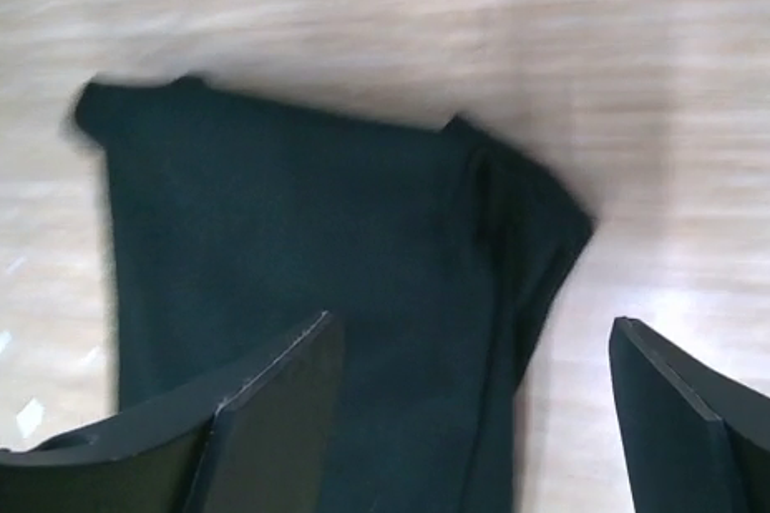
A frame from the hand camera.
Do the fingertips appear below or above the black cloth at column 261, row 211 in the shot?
below
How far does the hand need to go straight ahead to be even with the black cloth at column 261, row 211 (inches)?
3.0 in
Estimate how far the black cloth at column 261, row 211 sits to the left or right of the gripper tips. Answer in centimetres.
7.7 cm to the left
